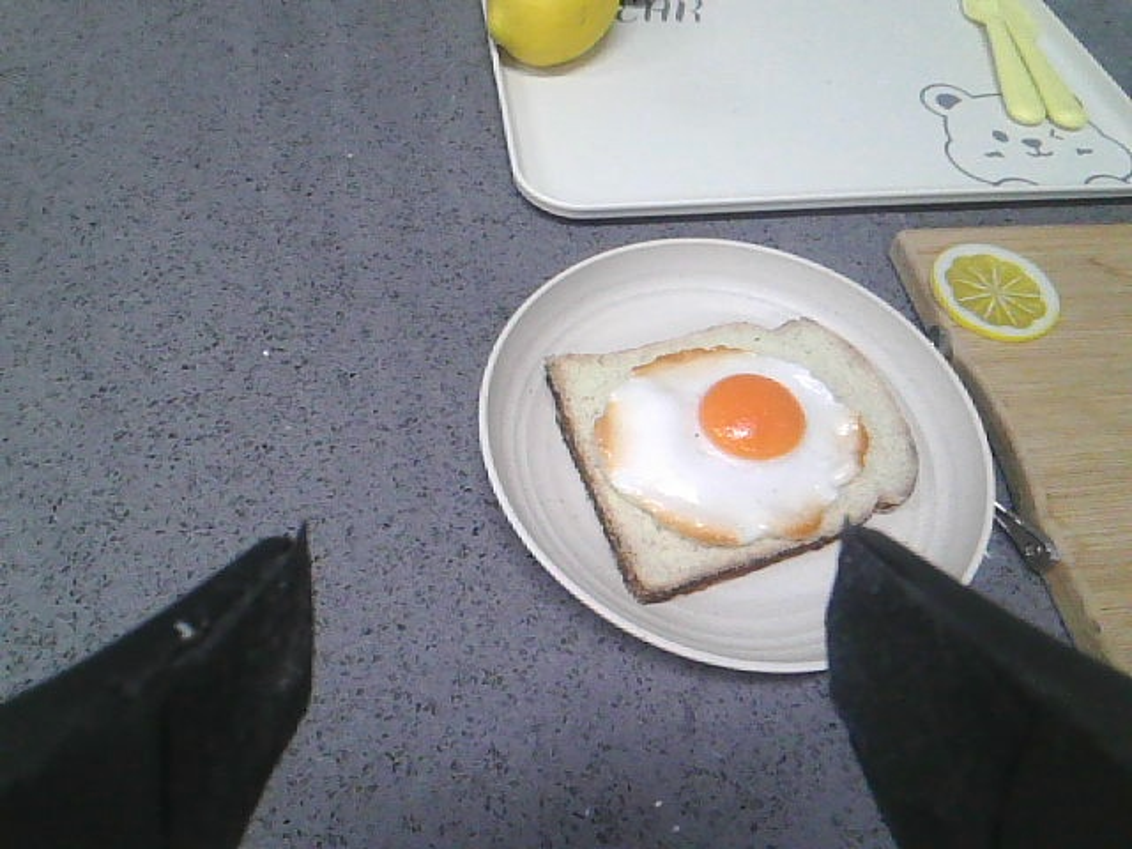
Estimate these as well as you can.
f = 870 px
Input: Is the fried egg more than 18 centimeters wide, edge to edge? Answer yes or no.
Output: no
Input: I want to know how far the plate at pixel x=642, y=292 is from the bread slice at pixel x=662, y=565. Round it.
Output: approximately 14 centimeters
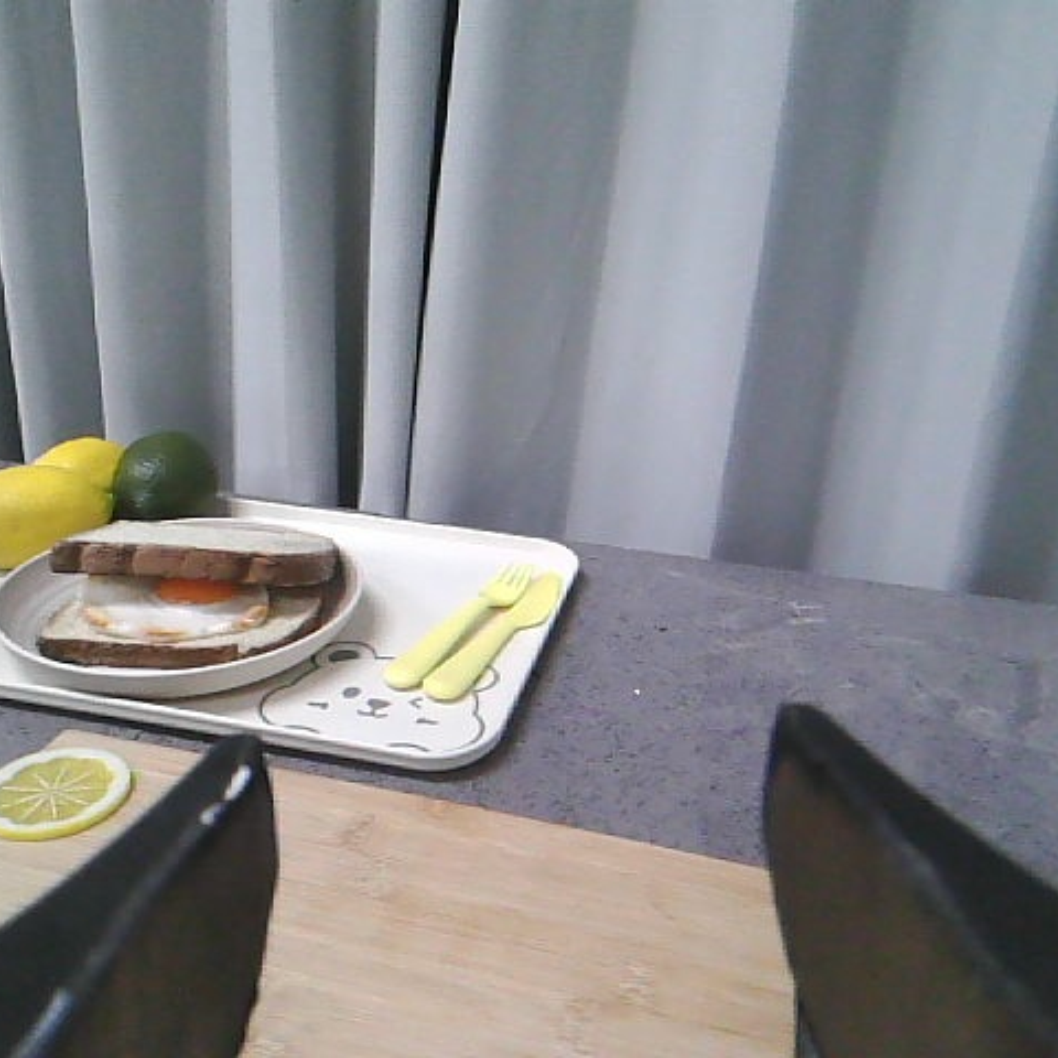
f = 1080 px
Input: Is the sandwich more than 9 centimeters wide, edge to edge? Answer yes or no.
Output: yes
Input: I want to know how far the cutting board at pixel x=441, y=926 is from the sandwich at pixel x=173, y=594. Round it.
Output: approximately 28 centimeters
